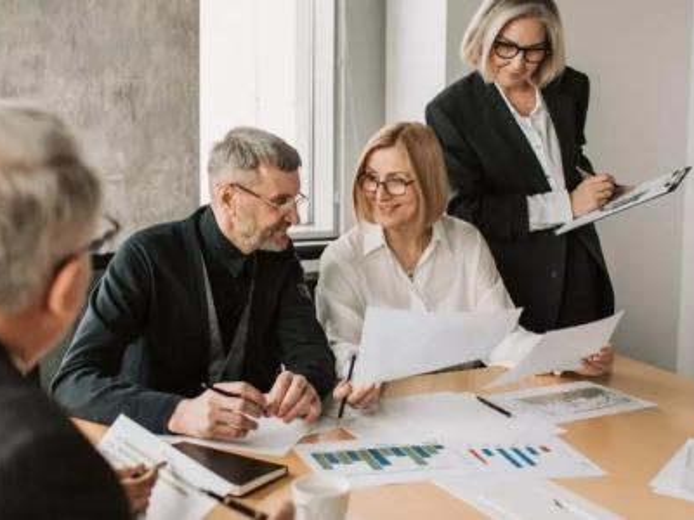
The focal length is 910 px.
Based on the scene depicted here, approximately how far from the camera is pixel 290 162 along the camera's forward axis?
1924 mm

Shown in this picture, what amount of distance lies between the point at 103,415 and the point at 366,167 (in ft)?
3.20

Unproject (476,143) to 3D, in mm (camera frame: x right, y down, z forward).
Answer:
(350, -317, 2491)

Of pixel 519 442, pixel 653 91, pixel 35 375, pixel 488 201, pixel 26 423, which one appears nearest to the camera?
pixel 26 423

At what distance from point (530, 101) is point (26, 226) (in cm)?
197

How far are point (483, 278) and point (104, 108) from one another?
121 cm

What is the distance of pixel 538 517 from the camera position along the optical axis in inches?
50.4

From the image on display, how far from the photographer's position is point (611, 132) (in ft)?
11.3

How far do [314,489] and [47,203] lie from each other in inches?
22.3

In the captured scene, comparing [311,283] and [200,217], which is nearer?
[200,217]

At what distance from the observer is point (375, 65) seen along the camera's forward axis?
331 centimetres

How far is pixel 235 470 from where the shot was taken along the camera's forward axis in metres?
1.36

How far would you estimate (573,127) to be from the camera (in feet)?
8.49

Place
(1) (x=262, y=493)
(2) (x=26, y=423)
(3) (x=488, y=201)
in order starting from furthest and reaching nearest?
1. (3) (x=488, y=201)
2. (1) (x=262, y=493)
3. (2) (x=26, y=423)

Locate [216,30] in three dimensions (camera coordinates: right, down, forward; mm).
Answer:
(-447, -784, 3108)

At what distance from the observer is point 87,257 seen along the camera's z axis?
876 mm

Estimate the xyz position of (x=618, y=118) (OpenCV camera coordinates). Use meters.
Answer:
(1.01, -0.53, 3.44)

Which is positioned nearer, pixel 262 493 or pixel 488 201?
pixel 262 493

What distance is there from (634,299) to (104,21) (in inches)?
87.9

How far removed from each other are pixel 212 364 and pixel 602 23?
210 cm

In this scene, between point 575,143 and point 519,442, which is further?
point 575,143

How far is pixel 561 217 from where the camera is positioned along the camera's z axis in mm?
2426

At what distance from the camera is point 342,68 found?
128 inches
